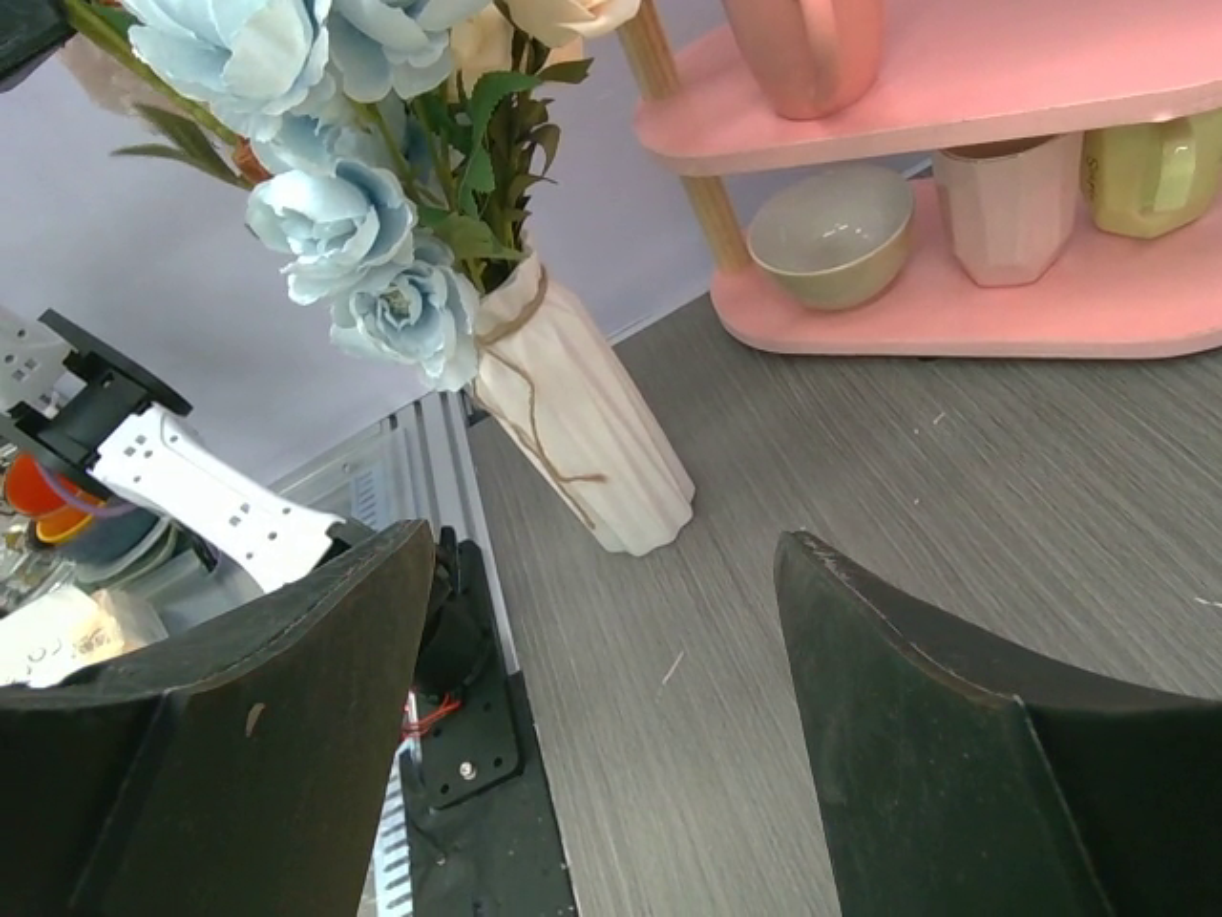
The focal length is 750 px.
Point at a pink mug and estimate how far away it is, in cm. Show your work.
Position in the image: (812, 52)
Endpoints: (745, 60), (879, 60)
Span in the image = 879 − 745 = 134 px
Physical span ≈ 7.1 cm
Depth = focal length × physical span ÷ span in the image = 750 × 7.1 ÷ 134 = 39.7 cm
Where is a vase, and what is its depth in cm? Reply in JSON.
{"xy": [554, 383], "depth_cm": 39.4}
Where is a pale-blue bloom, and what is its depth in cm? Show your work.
Position in the image: (417, 319)
Endpoints: (384, 287), (463, 386)
Span in the image = √((463 − 384)² + (386 − 287)²) = 127 px
Physical span ≈ 5.3 cm
Depth = focal length × physical span ÷ span in the image = 750 × 5.3 ÷ 127 = 31.3 cm
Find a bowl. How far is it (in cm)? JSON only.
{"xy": [829, 237], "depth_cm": 55.8}
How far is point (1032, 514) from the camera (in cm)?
43.3
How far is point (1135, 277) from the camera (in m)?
0.464
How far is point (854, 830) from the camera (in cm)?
10.2
